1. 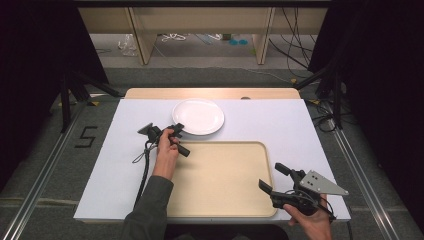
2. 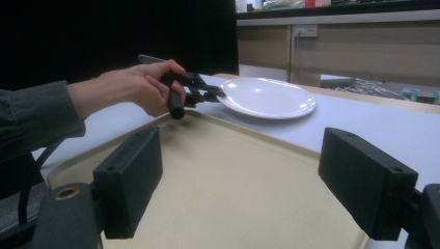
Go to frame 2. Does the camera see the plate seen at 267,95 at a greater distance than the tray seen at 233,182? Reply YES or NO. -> YES
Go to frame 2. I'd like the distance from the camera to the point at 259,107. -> It's 46.5 centimeters away.
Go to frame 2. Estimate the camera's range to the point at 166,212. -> Somewhere near 25.0 centimeters.
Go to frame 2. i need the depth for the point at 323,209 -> 23.3 centimeters, roughly.
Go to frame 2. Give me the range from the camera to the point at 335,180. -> Its depth is about 9.7 centimeters.
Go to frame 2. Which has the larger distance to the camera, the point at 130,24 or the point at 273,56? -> The more distant is the point at 273,56.
